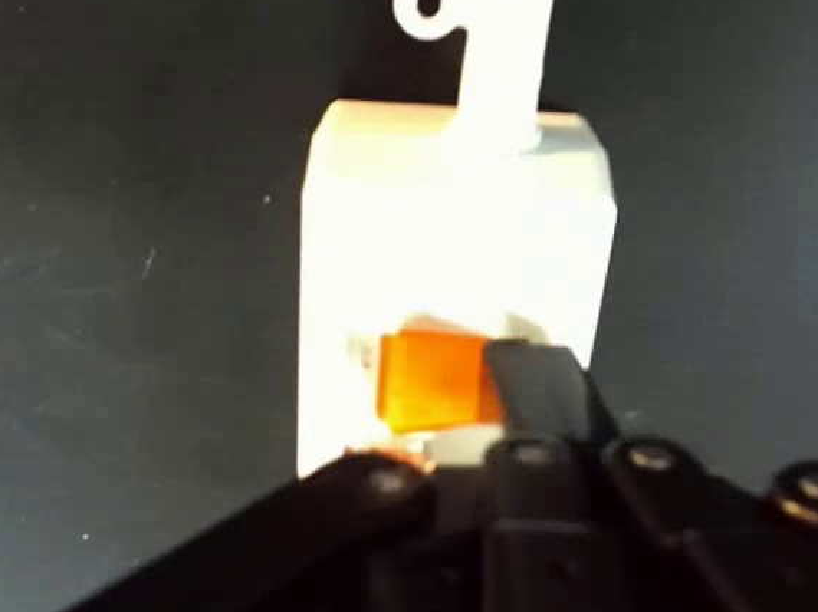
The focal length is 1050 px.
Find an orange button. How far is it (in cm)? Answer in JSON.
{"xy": [433, 381], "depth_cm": 17.5}
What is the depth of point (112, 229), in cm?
21.6
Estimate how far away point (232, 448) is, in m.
0.24
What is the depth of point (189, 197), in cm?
21.1
